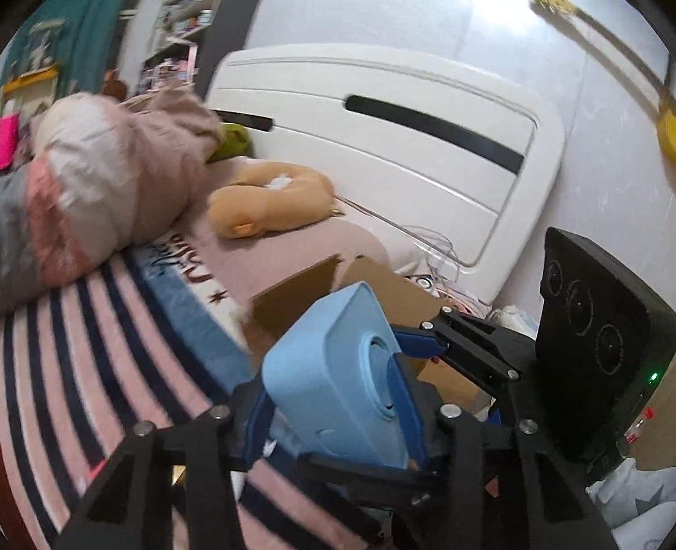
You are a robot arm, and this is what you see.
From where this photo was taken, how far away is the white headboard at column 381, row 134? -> Maybe 68.4 centimeters.
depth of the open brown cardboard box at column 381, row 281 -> Its depth is about 34.8 centimeters.
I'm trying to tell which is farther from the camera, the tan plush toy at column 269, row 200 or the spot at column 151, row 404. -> The tan plush toy at column 269, row 200.
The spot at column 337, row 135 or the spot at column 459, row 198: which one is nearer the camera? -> The nearer one is the spot at column 459, row 198.
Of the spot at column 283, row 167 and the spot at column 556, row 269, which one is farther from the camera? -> Farther: the spot at column 283, row 167
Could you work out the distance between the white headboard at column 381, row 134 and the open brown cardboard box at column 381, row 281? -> 52.7 centimeters or so.
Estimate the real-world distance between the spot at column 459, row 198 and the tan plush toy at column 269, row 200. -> Straight line: 44.8 centimeters.
